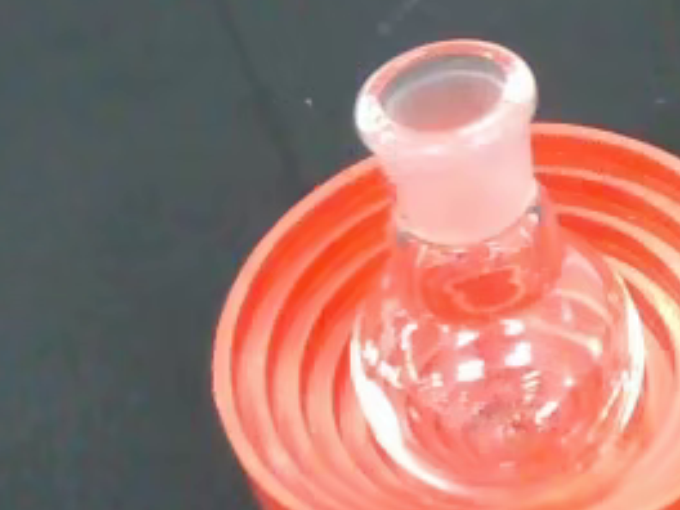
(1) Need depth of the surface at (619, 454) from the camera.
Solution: 10.0 in
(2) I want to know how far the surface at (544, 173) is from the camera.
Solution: 11.1 in
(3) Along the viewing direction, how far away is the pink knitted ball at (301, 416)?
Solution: This photo doesn't show any pink knitted ball.
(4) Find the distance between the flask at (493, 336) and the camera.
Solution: 9.9 in
